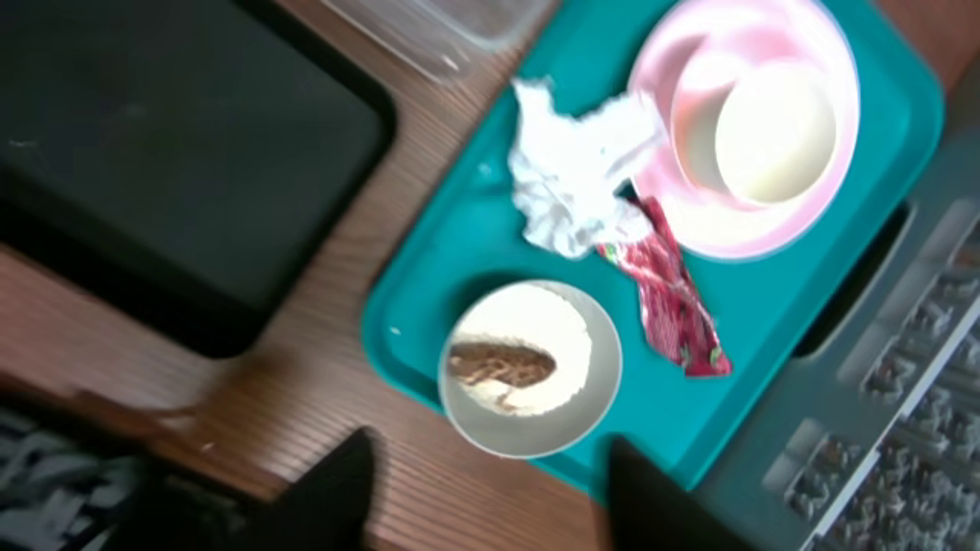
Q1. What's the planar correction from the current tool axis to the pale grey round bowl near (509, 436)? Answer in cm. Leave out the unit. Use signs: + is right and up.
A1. [+1.2, -17.4]

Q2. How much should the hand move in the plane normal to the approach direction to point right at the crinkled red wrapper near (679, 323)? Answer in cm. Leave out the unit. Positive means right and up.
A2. [+13.6, -11.6]

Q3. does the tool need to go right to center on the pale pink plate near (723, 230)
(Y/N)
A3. Y

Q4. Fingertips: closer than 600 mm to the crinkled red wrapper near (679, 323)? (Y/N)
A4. Y

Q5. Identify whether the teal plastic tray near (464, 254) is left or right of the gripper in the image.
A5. left

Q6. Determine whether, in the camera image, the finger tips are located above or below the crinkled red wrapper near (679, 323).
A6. below

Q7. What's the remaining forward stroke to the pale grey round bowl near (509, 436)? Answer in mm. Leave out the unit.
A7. 184

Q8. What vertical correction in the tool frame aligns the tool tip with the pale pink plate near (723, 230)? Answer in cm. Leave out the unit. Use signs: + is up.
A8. -5.7

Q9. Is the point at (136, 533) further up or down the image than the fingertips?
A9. down

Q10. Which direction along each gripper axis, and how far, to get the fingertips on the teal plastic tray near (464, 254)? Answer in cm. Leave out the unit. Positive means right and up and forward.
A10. [-1.8, -6.4, +24.2]

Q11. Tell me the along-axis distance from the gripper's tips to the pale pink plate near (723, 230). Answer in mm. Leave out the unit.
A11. 271

